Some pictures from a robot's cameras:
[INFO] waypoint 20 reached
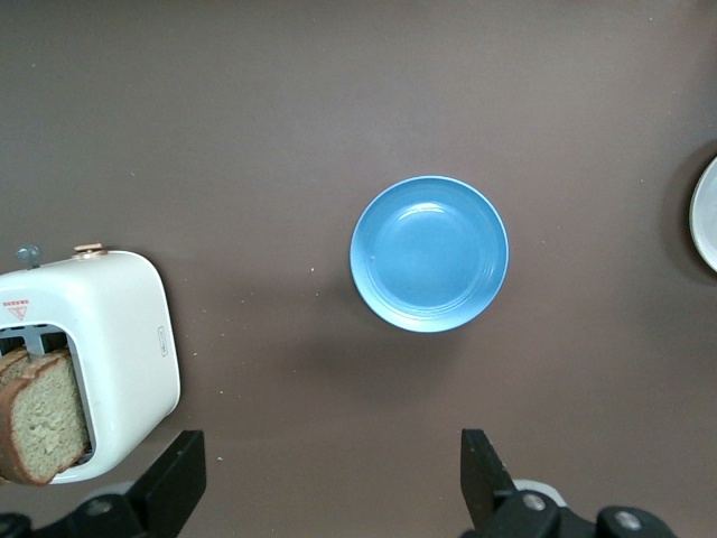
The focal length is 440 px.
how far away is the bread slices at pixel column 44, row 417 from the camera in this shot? 39.4 centimeters.
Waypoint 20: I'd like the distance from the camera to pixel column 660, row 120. 54.4 centimeters.
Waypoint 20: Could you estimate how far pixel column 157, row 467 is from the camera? 12.3 centimeters.
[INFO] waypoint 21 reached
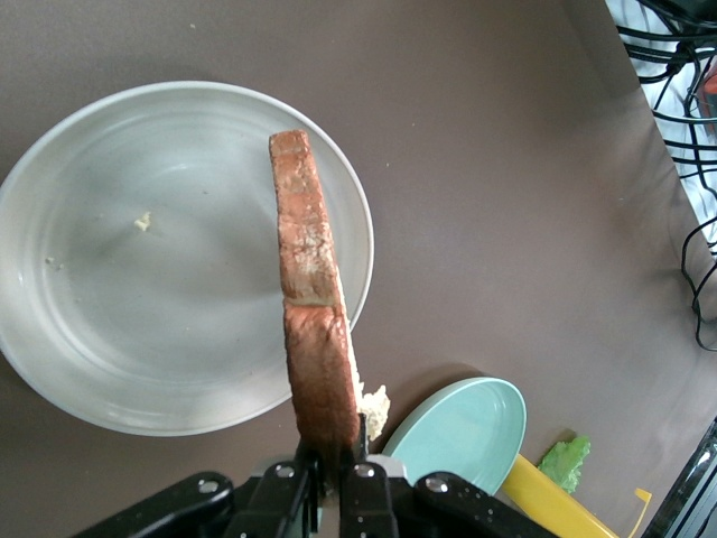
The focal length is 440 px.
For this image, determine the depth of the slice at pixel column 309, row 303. 11.7 centimeters.
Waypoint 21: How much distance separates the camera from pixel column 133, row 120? 20.6 centimeters.
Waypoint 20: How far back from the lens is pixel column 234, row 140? 54.5 centimeters.
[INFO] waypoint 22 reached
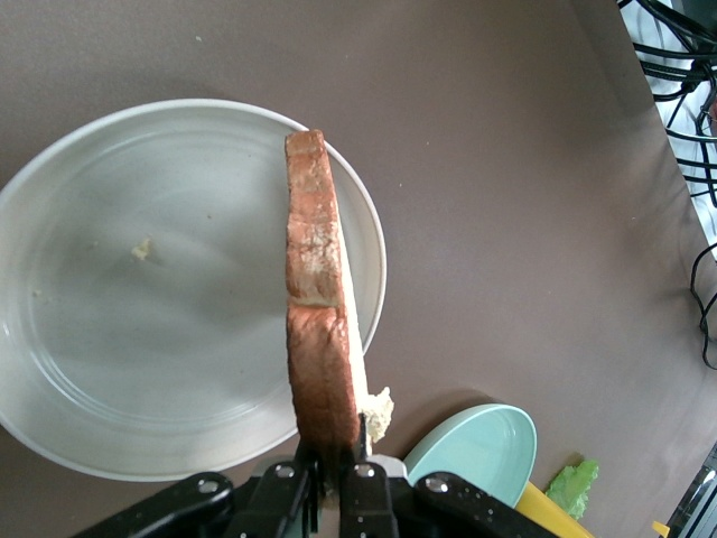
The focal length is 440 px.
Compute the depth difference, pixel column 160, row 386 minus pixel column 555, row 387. -26.1 centimeters.
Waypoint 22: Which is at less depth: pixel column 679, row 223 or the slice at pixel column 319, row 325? The slice at pixel column 319, row 325.
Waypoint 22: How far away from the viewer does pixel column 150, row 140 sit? 19.3 centimeters.
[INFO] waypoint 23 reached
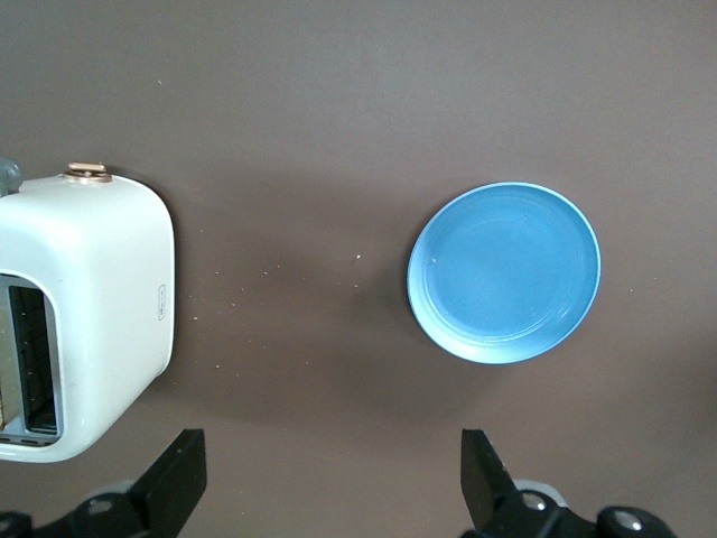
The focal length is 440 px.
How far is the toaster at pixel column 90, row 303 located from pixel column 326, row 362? 26.1 centimeters.
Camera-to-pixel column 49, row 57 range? 41.1 centimeters.
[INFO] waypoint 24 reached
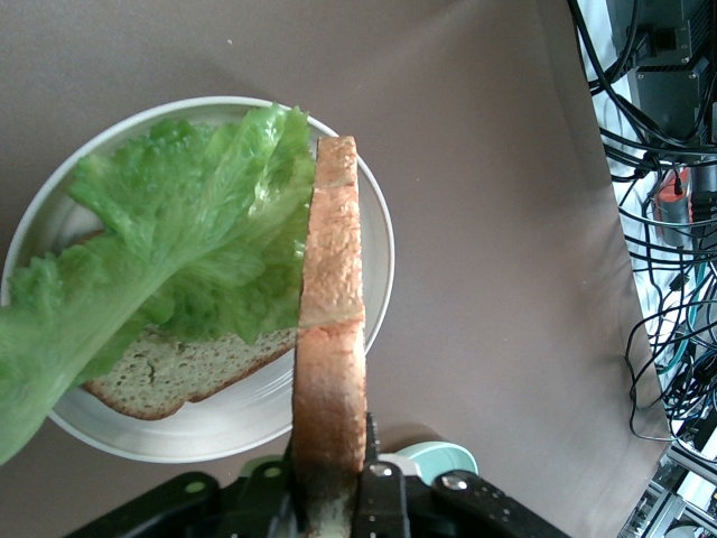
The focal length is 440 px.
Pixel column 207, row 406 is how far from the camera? 26.1 centimeters.
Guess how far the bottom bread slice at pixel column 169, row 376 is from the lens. 22.3 centimeters.
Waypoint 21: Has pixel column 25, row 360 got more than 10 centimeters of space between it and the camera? Yes.
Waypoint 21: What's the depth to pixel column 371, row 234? 28.6 centimeters.
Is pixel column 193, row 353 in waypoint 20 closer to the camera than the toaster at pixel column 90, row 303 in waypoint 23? No.
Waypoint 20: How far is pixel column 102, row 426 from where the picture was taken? 43.3 centimeters.
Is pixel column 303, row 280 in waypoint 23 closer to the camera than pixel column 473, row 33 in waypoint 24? No.
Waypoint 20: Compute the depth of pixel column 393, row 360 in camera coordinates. 59.3 centimeters.
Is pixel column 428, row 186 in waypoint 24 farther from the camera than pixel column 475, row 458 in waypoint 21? No.
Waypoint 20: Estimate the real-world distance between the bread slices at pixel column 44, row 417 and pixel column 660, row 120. 75.8 centimeters.
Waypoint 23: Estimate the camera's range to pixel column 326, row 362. 51.0 centimeters.
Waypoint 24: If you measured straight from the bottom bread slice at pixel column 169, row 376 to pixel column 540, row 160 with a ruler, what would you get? 34.5 centimeters.
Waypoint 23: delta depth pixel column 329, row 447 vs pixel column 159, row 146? 11.4 centimeters.
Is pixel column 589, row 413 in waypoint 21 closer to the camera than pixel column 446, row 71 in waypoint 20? No.
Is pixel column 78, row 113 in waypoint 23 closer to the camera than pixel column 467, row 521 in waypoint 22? No.
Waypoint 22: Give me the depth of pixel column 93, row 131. 17.8 centimeters.
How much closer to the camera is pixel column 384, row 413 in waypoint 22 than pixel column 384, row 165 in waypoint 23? 27.2 centimeters.
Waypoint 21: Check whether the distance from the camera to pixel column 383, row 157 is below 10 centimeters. No.
